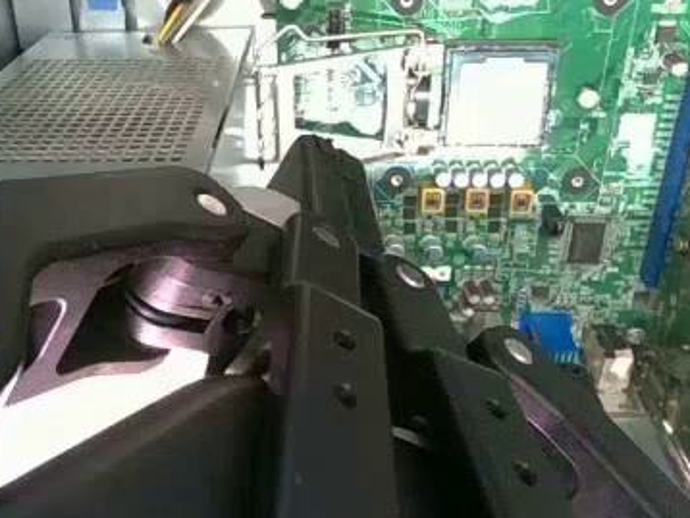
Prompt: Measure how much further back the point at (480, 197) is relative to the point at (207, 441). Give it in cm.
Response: around 24.8 centimeters

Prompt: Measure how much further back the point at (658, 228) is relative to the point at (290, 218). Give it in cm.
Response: around 20.6 centimeters

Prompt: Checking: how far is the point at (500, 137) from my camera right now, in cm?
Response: around 31.4 centimeters

